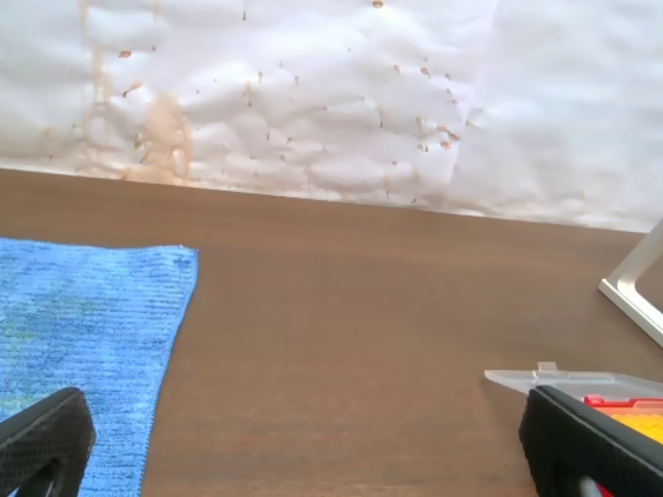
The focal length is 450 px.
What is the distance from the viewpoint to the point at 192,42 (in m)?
0.520

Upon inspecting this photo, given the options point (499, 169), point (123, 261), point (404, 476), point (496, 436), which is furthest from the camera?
point (499, 169)

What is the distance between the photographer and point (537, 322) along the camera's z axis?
1.489 feet

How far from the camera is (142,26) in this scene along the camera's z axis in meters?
0.504

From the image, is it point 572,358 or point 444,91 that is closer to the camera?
point 572,358

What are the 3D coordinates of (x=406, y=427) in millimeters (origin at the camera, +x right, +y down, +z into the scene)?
(51, 123, 312)

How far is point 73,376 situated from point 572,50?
0.655m

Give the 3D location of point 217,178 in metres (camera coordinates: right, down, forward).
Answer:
(-0.156, -0.095, 0.599)

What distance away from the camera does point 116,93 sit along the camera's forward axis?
20.94 inches

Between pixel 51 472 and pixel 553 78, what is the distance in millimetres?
672

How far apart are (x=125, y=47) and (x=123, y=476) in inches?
18.67

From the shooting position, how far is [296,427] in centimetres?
29.3

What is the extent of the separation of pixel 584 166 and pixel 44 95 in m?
0.727

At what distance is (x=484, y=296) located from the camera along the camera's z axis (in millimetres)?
478

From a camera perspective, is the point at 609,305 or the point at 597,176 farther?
the point at 597,176

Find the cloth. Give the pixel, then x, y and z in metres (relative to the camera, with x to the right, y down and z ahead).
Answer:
[2,344], at (-0.235, 0.069, 0.300)

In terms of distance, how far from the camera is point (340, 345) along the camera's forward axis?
1.222ft

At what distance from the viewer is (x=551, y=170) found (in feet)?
2.157
